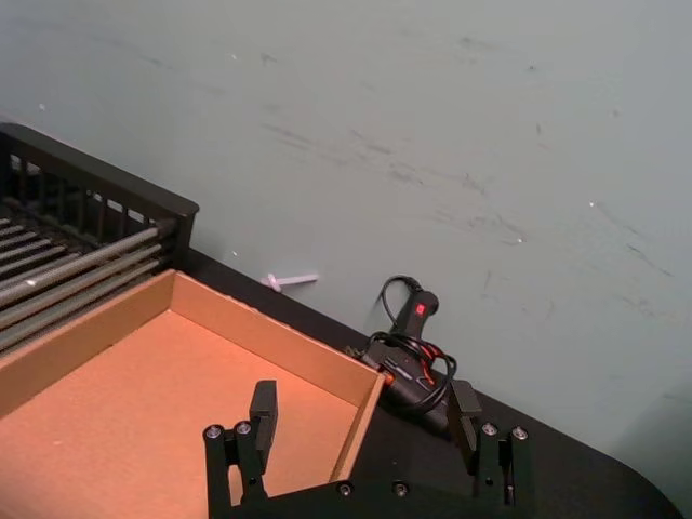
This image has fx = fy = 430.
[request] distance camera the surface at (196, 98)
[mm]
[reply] Roughly 432 millimetres
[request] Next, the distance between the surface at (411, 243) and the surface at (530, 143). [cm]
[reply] Roughly 13.3 centimetres
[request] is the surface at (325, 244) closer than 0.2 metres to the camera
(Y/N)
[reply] N
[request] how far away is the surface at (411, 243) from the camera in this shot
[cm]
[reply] Roughly 40.6 centimetres
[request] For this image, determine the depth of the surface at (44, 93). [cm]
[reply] Roughly 49.8 centimetres
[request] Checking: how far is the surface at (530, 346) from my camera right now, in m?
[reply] Roughly 0.401 metres
